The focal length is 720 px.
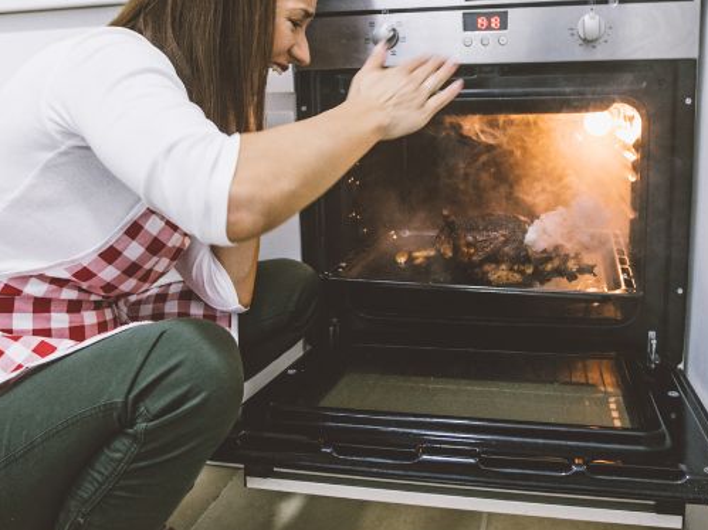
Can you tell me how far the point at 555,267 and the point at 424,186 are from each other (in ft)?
0.87

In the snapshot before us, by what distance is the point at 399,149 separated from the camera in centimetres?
124

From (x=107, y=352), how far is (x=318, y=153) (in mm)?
328

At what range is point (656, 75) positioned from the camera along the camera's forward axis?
3.43ft

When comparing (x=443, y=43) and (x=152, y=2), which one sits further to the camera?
(x=443, y=43)

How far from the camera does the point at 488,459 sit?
910 mm

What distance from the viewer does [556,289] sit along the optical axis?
1.16 metres

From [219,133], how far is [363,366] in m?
0.60

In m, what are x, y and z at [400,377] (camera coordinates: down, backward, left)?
(0.18, -1.17, -0.08)

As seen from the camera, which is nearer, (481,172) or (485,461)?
(485,461)

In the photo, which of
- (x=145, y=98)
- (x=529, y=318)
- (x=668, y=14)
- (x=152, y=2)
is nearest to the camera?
(x=145, y=98)

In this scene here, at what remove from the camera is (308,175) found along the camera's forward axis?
2.42ft

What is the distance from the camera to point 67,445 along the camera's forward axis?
798 mm

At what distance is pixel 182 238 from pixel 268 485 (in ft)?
1.17

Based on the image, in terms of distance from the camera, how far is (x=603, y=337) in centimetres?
116

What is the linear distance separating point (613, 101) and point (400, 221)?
1.38 ft

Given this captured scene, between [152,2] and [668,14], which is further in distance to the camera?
[668,14]

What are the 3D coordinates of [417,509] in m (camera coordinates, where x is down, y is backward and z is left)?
(0.45, -1.37, -0.12)

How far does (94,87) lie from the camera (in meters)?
0.73

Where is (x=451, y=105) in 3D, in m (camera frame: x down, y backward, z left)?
(-0.26, -1.14, -0.16)

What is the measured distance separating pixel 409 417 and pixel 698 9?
715 mm

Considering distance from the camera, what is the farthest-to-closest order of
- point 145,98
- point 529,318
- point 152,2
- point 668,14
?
point 529,318 > point 668,14 > point 152,2 > point 145,98

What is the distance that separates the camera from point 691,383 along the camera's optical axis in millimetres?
1108
